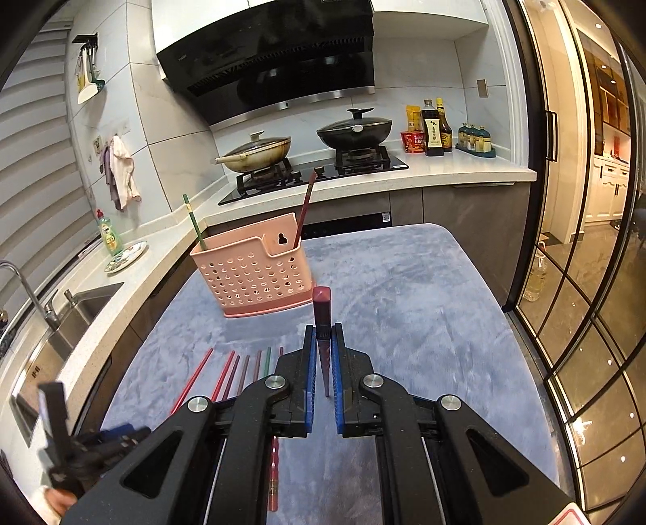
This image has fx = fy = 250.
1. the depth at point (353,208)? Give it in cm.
Depth: 83.4 cm.
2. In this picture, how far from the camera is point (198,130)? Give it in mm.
Depth: 1024 mm.
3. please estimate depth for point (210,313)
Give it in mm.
About 475 mm from the camera.
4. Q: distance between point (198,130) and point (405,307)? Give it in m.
Somewhere around 1.282 m.
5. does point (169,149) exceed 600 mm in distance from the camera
yes
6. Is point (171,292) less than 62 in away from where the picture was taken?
yes
